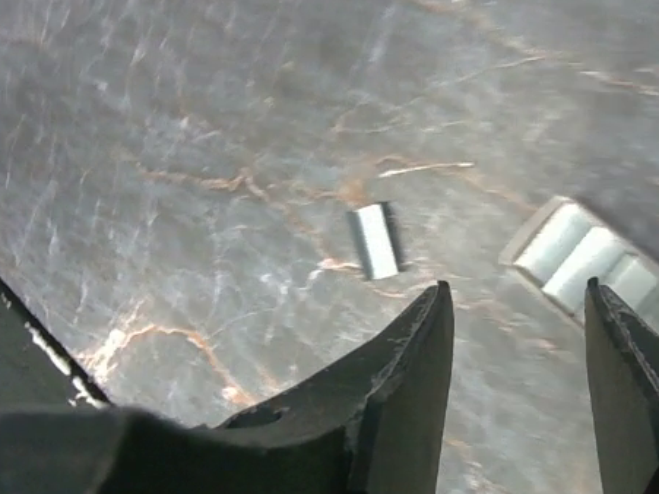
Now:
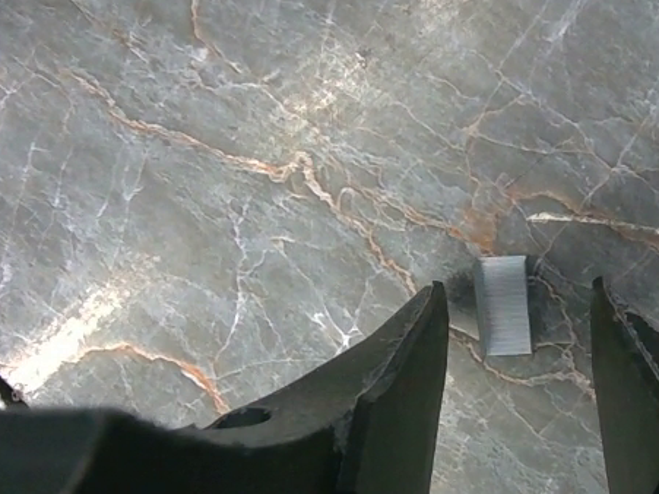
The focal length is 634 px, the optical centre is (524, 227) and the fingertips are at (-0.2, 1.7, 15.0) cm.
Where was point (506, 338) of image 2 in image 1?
[381, 265]
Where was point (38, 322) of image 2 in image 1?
[103, 321]
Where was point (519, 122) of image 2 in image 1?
[364, 115]
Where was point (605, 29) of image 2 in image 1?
[402, 45]
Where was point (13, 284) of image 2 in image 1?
[88, 298]
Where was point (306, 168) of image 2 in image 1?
[247, 177]
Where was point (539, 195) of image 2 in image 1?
[384, 159]
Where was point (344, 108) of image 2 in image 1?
[264, 134]
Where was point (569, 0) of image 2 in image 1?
[378, 34]
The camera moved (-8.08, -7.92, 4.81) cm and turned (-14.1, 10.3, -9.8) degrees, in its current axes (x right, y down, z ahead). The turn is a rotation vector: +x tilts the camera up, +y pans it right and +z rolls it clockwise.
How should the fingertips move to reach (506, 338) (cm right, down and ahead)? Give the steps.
Match in image 1: (381, 265)
Lens distortion: small
Without the rotation = (381, 265) rotated by (14.1, -10.3, 9.8) degrees = (259, 68)
Disparity in y = 68 - 338 = -270 px
Pixels from centre = 68 - 227 = -159 px
Depth = (focal length * move down - pixels from centre * move ahead) / disparity = (634 * (-7.92) - (-159) * 4.81) / (-270) = (-5021.28 - (-764.79)) / (-270) = -4256.49 / (-270) = 15.8 cm
Right of the camera = (x - centre x) * depth / focal length = (506 - 524) * 15.8 / 634 = -0.4 cm
Down from the camera = (y - centre y) * depth / focal length = (338 - 227) * 15.8 / 634 = 2.8 cm
From the fingertips = (right, down, depth) - fingertips = (-0.4, 2.8, 15.8) - (-0.2, 1.7, 15.0) = (-0.2, 1.1, 0.8) cm
Between the fingers? maybe
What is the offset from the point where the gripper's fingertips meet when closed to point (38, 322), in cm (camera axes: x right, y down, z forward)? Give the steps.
Match in image 1: (103, 321)
Lens distortion: small
Without the rotation = (103, 321) rotated by (14.1, -10.3, 9.8) degrees = (-88, 71)
Disparity in y = 71 - 322 = -251 px
Pixels from centre = 71 - 227 = -156 px
Depth = (focal length * move down - pixels from centre * move ahead) / disparity = (634 * (-7.92) - (-156) * 4.81) / (-251) = (-5021.28 - (-750.36)) / (-251) = -4270.92 / (-251) = 17.0 cm
Right of the camera: about -13.2 cm
Down from the camera: about 2.6 cm
From the fingertips = (right, down, depth) - fingertips = (-13.2, 2.6, 17.0) - (-0.2, 1.7, 15.0) = (-13.0, 0.9, 2.0) cm
Between the fingers? no
